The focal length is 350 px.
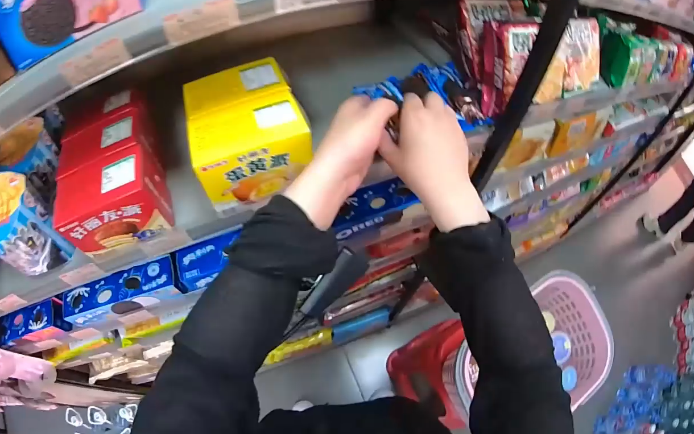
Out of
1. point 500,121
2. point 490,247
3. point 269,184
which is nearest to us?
point 490,247

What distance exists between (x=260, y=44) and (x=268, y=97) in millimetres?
268

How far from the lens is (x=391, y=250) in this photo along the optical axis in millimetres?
651

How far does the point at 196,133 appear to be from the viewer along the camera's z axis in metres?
0.29

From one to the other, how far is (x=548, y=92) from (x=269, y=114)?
14.48 inches

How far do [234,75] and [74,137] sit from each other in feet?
0.65

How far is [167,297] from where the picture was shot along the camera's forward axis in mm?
432

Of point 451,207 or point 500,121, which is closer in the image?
point 451,207

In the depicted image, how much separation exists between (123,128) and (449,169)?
12.82 inches

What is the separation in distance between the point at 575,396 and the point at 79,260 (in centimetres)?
103.6

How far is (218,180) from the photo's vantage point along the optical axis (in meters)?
0.30

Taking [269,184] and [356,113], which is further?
[269,184]

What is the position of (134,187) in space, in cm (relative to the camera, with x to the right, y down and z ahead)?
(-18.5, -2.8, 26.5)

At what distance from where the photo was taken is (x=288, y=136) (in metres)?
0.29

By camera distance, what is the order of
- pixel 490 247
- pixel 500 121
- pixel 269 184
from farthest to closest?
pixel 500 121 → pixel 269 184 → pixel 490 247

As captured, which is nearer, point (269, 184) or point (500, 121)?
point (269, 184)

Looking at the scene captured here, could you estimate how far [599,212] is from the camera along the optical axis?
5.150 ft

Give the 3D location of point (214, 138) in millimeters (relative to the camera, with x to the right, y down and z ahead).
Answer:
(-118, -72, 292)

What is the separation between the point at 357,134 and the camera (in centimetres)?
28.3

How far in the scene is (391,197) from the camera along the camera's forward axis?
20.20 inches

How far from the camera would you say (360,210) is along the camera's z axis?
19.76 inches

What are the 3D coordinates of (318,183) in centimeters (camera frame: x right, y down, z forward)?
(-2.2, -2.6, 27.3)

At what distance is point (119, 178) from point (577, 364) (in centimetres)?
104.8
